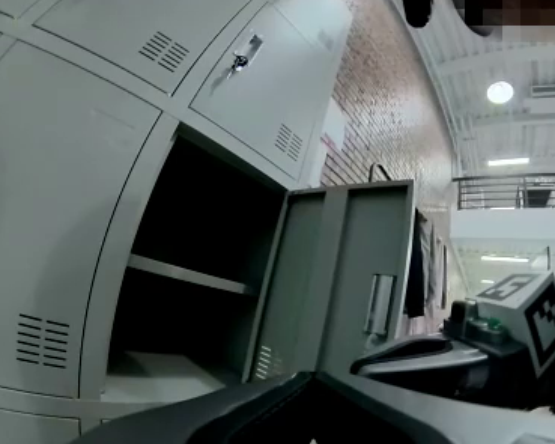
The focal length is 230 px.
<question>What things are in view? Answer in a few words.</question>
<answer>Grey lockers, brick wall, ceiling lights, railing, black-and-white marker</answer>
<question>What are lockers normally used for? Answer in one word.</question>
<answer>Storage</answer>
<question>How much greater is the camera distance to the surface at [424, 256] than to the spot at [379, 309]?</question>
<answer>87.1 cm.</answer>
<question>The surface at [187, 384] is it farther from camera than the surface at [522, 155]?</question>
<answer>Nope.</answer>
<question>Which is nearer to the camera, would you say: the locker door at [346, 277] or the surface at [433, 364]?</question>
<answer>The surface at [433, 364].</answer>
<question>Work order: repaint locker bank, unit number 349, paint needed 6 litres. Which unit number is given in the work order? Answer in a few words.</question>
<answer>Unit number 349</answer>
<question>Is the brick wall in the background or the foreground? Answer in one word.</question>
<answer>Background</answer>
